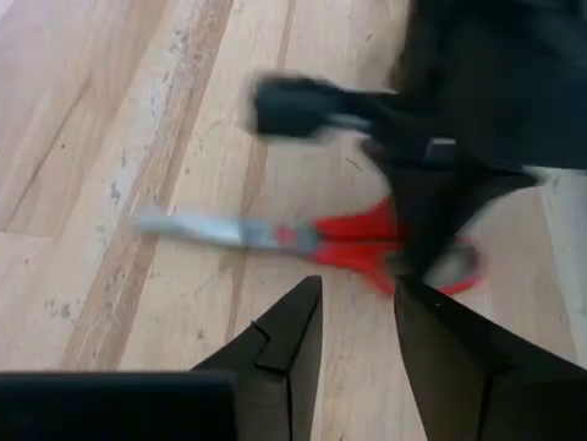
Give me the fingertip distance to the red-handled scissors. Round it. 4 in
